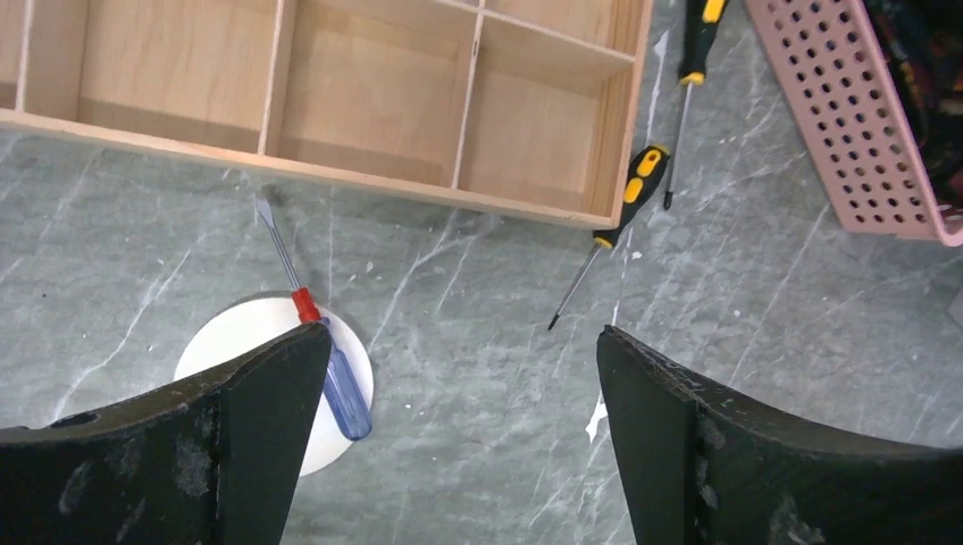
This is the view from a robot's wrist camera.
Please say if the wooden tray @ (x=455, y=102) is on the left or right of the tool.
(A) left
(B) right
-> (A)
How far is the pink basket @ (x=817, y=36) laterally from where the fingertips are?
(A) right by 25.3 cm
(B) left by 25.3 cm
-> (A)
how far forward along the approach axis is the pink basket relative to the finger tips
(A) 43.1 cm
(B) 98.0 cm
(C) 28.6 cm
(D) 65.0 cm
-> (C)
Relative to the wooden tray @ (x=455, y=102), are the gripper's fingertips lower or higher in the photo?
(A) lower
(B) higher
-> (A)
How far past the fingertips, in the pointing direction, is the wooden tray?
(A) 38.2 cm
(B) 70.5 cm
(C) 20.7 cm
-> (C)
